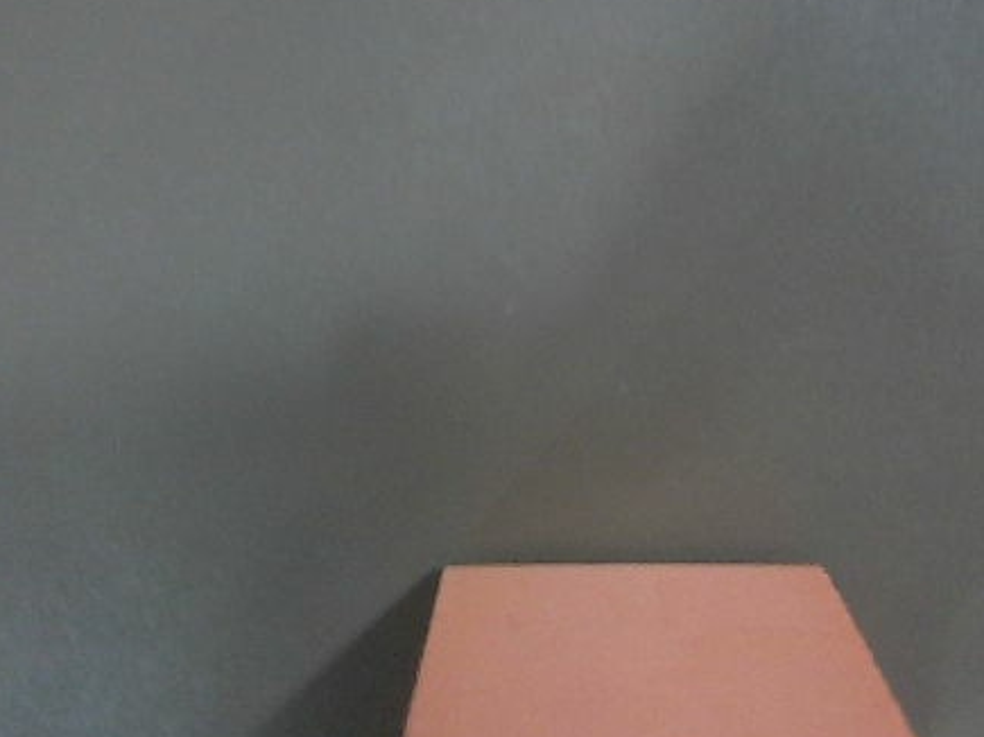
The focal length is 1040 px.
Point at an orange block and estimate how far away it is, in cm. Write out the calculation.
Pixel: (573, 679)
Endpoints: (417, 681), (883, 681)
Span in pixels = 883 - 417 = 466 px
Real span ~ 6.3 cm
Depth = focal length * real span / span in pixels = 1040 * 6.3 / 466 = 14.1 cm
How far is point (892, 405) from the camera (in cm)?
16.6
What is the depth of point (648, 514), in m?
0.168
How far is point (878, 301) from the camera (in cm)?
16.5
